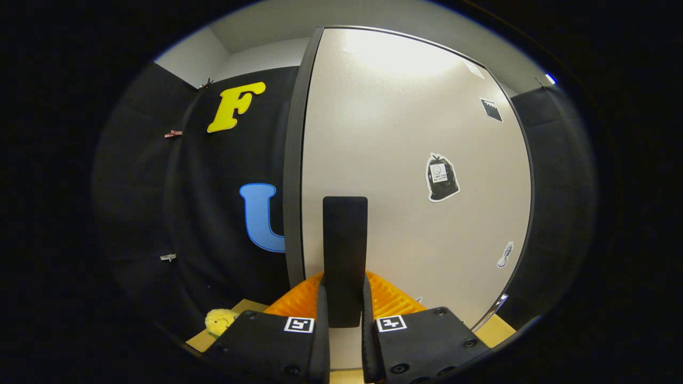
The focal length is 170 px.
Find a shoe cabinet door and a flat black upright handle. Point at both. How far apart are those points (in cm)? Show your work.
Shoe cabinet door: pixel (406, 160), depth ≈ 15.2 cm
Flat black upright handle: pixel (344, 235), depth ≈ 11.7 cm
Gap across the image ≈ 9.0 cm
Depth gap = 15.2 − 11.7 = 3.5 cm
Total distance = √(gap across the image² + depth gap²) = √(9.0² + 3.5²) = 9.7 cm
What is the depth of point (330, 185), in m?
0.150
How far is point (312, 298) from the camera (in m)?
0.098
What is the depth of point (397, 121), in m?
0.152
